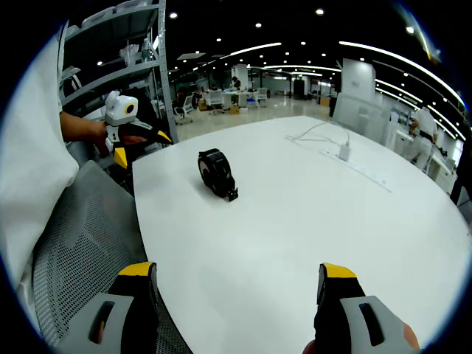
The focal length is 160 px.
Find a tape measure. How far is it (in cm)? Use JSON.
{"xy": [214, 165], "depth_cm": 29.8}
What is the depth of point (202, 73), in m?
4.520
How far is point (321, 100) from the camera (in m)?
4.302
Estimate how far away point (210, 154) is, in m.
0.309
